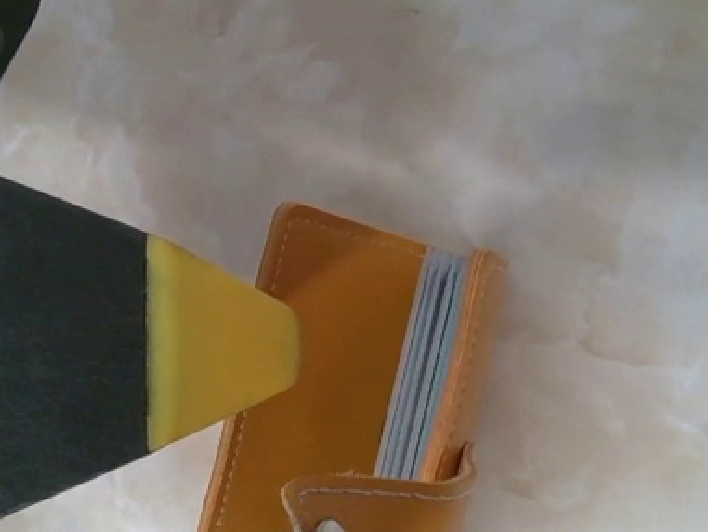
<question>Which has the lower depth value, pixel (160, 412) or pixel (218, 168)?</question>
<answer>pixel (160, 412)</answer>
<question>how far away is pixel (218, 168) from pixel (69, 508)
(Unit: m) A rough figure will do. Leave out the unit.</question>
<answer>0.15</answer>
<question>camera to pixel (52, 138) distance pls
(Unit: m) A rough figure will do. Leave out the unit.</question>
<answer>0.31</answer>
<question>Distance of pixel (145, 185) from the lens, in m? A rough figure will do. Leave out the unit.</question>
<answer>0.28</answer>
<question>What's the distance to pixel (699, 311) from the camera position, in m? A rough figure will do. Leave out the unit.</question>
<answer>0.19</answer>
<question>What is the Euclidean distance between pixel (160, 412) and pixel (682, 332), in m? A rough figure will do. Leave out the unit.</question>
<answer>0.14</answer>
<question>What is the depth value of pixel (69, 508), in m? A rough figure will do. Leave out the unit.</question>
<answer>0.28</answer>
<question>what's the real distance pixel (699, 311) to pixel (52, 138)
(Unit: m) A rough figure will do. Leave out the unit.</question>
<answer>0.26</answer>
